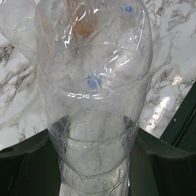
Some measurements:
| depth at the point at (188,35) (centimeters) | 37.0 |
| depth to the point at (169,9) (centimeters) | 38.6 |
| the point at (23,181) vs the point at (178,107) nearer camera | point at (23,181) |
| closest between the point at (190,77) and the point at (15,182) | point at (15,182) |
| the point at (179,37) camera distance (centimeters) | 36.9 |
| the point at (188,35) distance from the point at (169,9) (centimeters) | 8.1 |
